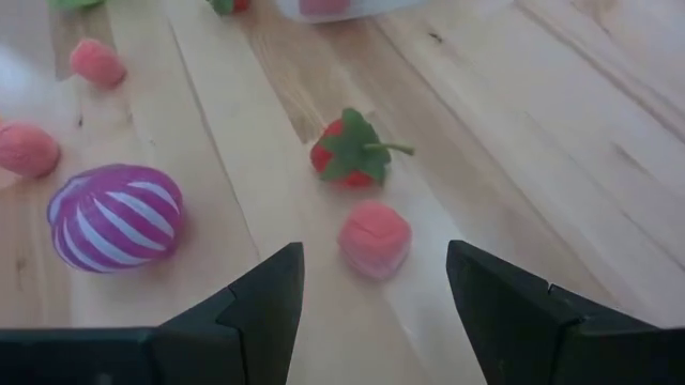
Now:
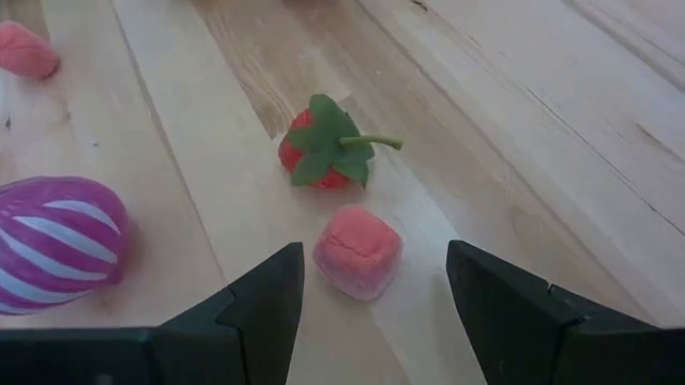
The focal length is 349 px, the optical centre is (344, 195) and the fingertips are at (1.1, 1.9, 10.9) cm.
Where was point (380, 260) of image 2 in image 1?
[393, 243]
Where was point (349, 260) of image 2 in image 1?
[368, 241]
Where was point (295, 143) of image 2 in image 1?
[326, 148]
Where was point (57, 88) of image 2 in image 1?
[122, 94]
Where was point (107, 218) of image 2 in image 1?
[171, 199]
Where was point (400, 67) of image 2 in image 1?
[416, 89]
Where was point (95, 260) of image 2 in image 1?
[160, 232]
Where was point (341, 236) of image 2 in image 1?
[362, 221]
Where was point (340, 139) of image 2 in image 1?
[364, 146]
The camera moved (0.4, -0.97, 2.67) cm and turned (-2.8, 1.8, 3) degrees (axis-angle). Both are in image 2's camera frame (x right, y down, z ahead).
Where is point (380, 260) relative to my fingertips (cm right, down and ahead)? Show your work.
In image 1: (393, 243)
Lens distortion: small
With the camera's turn undone = (393, 243) rotated by (2.8, -1.8, -3) degrees = (384, 223)
Shift in y = 223 - 260 = -37 px
Pixels from centre = 223 - 195 = 28 px
Depth = (focal length * move down - pixels from centre * move ahead) / shift = (349 * (-0.97) - 28 * 2.67) / (-37) = (-338.53 - 74.76) / (-37) = -413.29 / (-37) = 11.2 cm
Right of the camera = (x - centre x) * depth / focal length = (380 - 344) * 11.2 / 349 = 1.2 cm
Down from the camera = (y - centre y) * depth / focal length = (260 - 195) * 11.2 / 349 = 2.1 cm
Offset = (right, down, depth) - fingertips = (1.2, 2.1, 11.2) - (1.1, 1.9, 10.9) = (0.1, 0.2, 0.3) cm
Is that point where the fingertips would close? yes
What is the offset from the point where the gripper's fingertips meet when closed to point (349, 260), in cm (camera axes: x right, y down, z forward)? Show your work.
In image 1: (368, 241)
Lens distortion: small
With the camera's turn undone = (368, 241) rotated by (2.8, -1.8, -3) degrees = (359, 223)
Shift in y = 223 - 260 = -37 px
Pixels from centre = 223 - 195 = 28 px
Depth = (focal length * move down - pixels from centre * move ahead) / shift = (349 * (-0.97) - 28 * 2.67) / (-37) = (-338.53 - 74.76) / (-37) = -413.29 / (-37) = 11.2 cm
Right of the camera = (x - centre x) * depth / focal length = (349 - 344) * 11.2 / 349 = 0.2 cm
Down from the camera = (y - centre y) * depth / focal length = (260 - 195) * 11.2 / 349 = 2.1 cm
Offset = (right, down, depth) - fingertips = (0.2, 2.1, 11.2) - (1.1, 1.9, 10.9) = (-0.9, 0.2, 0.3) cm
Is that point where the fingertips would close? yes
